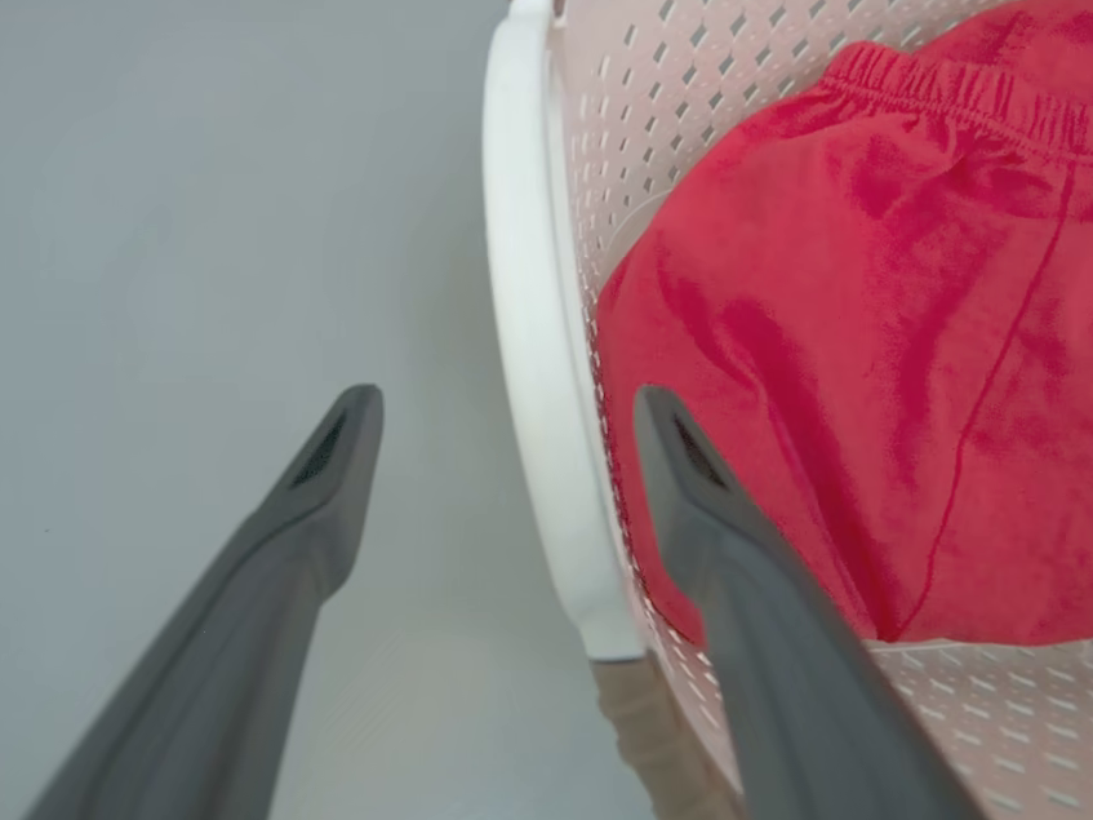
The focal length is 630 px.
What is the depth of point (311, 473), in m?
0.089
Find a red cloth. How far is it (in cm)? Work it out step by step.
Position in the image: (960, 289)
Endpoints: (954, 30), (954, 638)
Size in the image = 638 − 30 = 608 px
Real size ≈ 17.1 cm
Depth = focal length × real size / size in the image = 630 × 17.1 / 608 = 17.7 cm
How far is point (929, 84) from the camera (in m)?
0.171
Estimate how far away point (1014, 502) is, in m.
0.157
